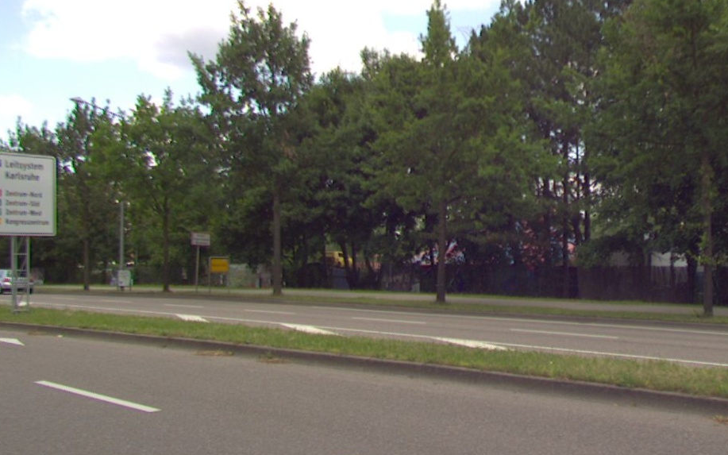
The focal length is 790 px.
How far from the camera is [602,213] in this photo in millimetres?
30662

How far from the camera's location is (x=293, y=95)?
107 ft

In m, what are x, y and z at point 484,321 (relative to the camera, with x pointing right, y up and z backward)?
(3.40, -2.56, -21.84)

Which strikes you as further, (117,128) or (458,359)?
(117,128)

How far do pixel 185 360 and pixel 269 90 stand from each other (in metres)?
23.1

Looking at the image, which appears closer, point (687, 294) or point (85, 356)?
point (85, 356)

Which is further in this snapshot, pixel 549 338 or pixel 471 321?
pixel 471 321

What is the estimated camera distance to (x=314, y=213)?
149ft

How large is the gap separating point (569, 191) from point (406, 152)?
10478 mm

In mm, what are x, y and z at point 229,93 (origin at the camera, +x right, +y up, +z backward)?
(-5280, 5270, -33578)

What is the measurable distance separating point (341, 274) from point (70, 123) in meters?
22.9

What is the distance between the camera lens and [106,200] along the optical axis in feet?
159

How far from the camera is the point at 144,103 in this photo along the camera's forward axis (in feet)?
138

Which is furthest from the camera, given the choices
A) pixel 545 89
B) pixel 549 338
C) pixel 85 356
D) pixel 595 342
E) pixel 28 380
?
pixel 545 89

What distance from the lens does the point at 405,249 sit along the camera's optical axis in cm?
4264

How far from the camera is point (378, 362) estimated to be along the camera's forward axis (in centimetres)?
1012

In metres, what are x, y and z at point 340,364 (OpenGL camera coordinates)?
(-0.28, -1.76, -10.64)

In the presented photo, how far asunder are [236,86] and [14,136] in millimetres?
27365

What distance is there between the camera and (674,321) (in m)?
18.8

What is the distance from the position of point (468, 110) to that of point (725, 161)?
26.7 ft

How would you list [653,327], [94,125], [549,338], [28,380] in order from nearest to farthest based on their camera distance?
[28,380] < [549,338] < [653,327] < [94,125]

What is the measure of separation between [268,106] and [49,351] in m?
20.4

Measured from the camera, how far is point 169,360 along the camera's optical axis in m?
12.6
